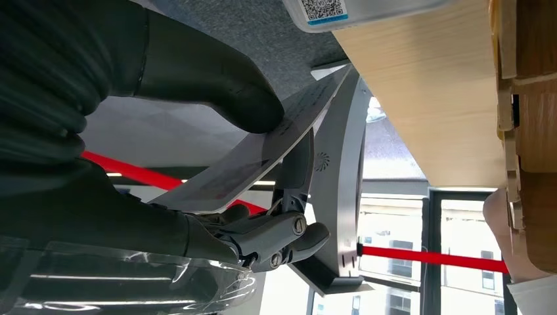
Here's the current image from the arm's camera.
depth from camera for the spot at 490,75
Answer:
It's 0.225 metres away.
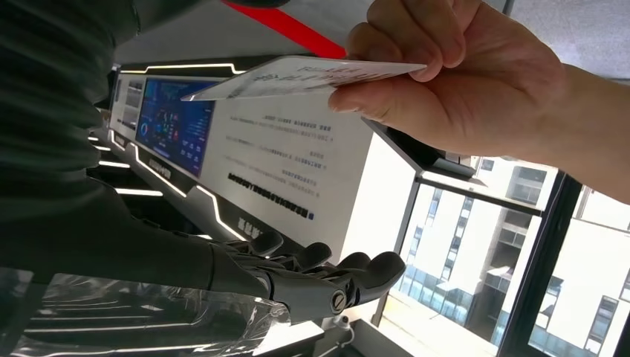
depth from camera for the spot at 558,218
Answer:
It's 2.821 metres away.
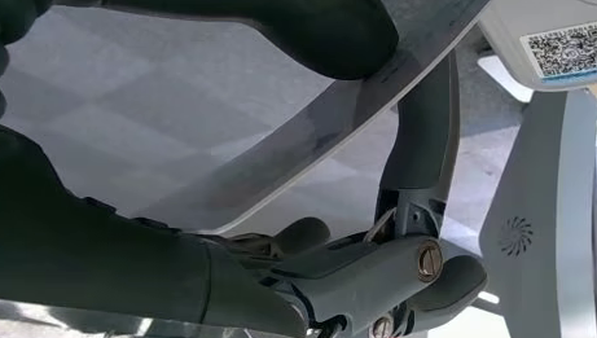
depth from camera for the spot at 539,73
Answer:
It's 0.150 metres away.
